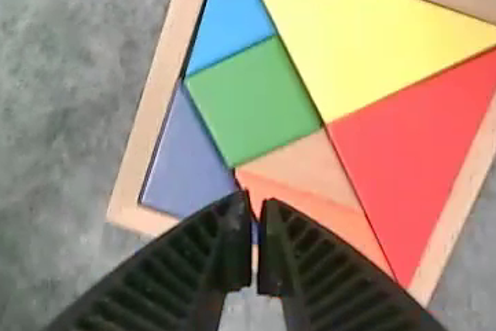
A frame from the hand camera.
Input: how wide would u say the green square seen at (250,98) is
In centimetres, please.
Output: 3.7cm
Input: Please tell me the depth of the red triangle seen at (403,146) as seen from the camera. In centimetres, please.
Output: 21.7cm
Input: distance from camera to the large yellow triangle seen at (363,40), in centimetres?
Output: 21.2cm
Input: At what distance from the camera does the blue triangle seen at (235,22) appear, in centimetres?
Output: 21.8cm
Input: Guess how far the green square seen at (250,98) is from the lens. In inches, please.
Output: 8.7in
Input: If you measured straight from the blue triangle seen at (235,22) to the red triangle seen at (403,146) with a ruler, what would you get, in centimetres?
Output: 7.3cm
